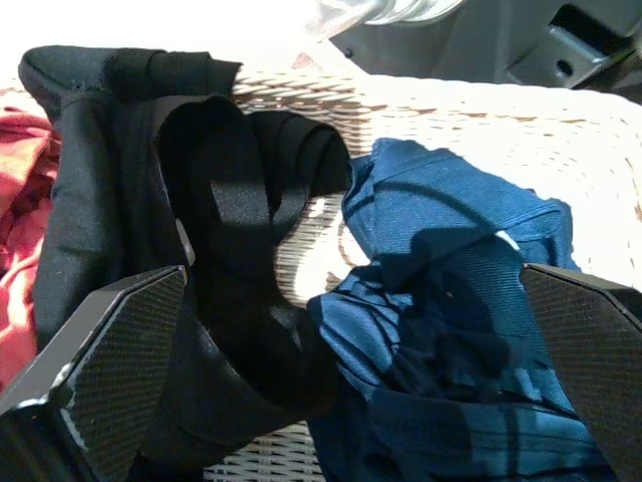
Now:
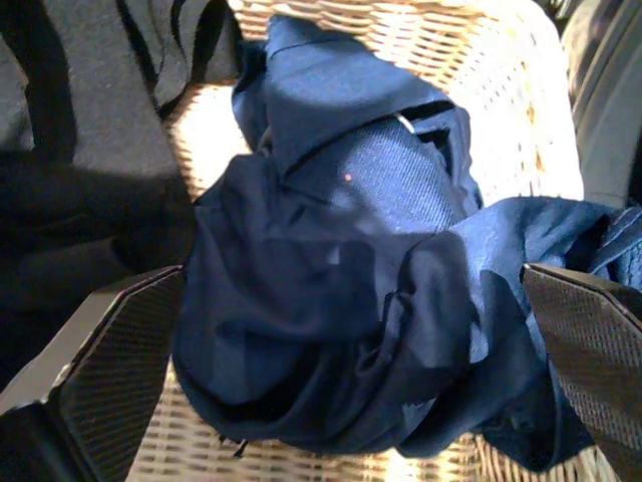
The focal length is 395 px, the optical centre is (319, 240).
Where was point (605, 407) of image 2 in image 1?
on the gripper
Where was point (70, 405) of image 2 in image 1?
on the gripper
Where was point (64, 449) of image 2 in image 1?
on the gripper
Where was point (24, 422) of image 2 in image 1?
on the gripper
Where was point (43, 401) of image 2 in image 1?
on the gripper
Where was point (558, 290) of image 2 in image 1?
on the gripper
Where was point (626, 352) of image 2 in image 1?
on the gripper
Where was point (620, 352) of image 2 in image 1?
on the gripper
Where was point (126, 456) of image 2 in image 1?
on the gripper
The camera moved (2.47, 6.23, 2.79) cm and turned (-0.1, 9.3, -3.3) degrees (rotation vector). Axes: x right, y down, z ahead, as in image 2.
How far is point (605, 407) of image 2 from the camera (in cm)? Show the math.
Match in image 1: it moves with the camera, so can't triangulate
Estimated depth ≈ 7.5 cm
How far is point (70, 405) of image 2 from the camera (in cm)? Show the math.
Match in image 1: it moves with the camera, so can't triangulate
Estimated depth ≈ 5.7 cm
